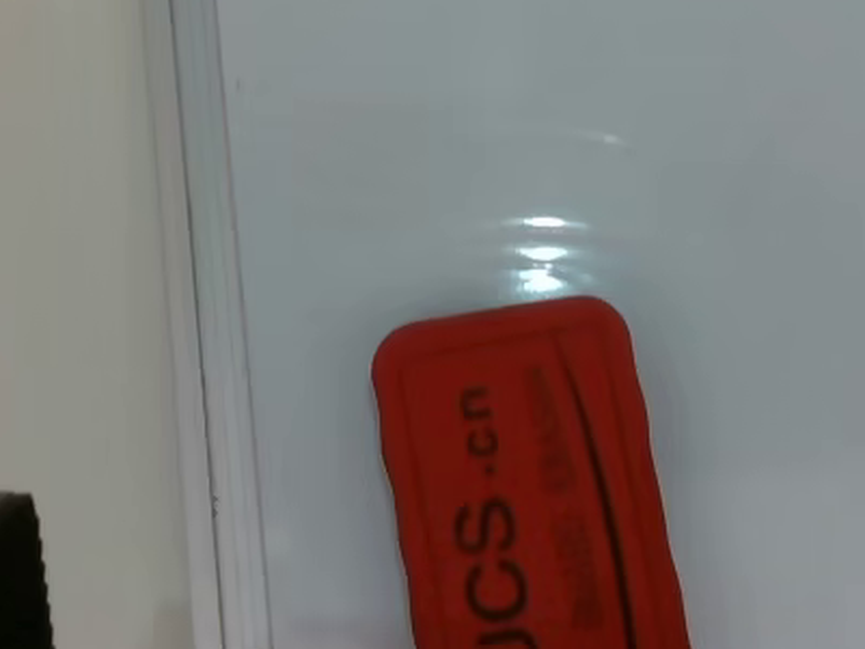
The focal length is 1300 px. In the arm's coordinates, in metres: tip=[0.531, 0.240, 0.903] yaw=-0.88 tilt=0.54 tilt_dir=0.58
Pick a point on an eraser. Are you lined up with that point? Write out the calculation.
Eraser: at (538, 518)
Where the gripper would land: (407, 447)
Gap right in the picture ~ 0.026 m
Gap up in the picture ~ -0.015 m
Picture right, in the arm's axes = (cos(yaw), sin(yaw)) = (cos(-0.88), sin(-0.88)) = (0.637, -0.771)
Picture up, in the arm's axes = (-sin(yaw), cos(yaw)) = (0.771, 0.637)
Move = gap right * picture right + gap up * picture up = 0.026 * (0.637, -0.771) + (-0.015) * (0.771, 0.637) = (0.005, -0.030) m
Goal = tip + move = (0.531, 0.240) + (0.005, -0.030) = (0.536, 0.210) m
Distance to move = sqrt(0.005**2 + (-0.030)**2) = 0.030 m
Lined up (within 0.02 m)? 0.030 >= 0.02, so no
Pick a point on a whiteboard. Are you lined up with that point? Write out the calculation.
Whiteboard: at (643, 1)
Where the gripper would land: (407, 447)
Gap right in the picture ~ 0.056 m
Gap up in the picture ~ 0.100 m
Picture right, in the arm's axes = (cos(yaw), sin(yaw)) = (cos(-0.88), sin(-0.88)) = (0.637, -0.771)
Picture up, in the arm's axes = (-sin(yaw), cos(yaw)) = (0.771, 0.637)
Move = gap right * picture right + gap up * picture up = 0.056 * (0.637, -0.771) + 0.100 * (0.771, 0.637) = (0.113, 0.021) m
Goal = tip + move = (0.531, 0.240) + (0.113, 0.021) = (0.644, 0.261) m
Distance to move = sqrt(0.113**2 + 0.021**2) = 0.115 m
Lined up (within 0.02 m)? 0.115 >= 0.02, so no
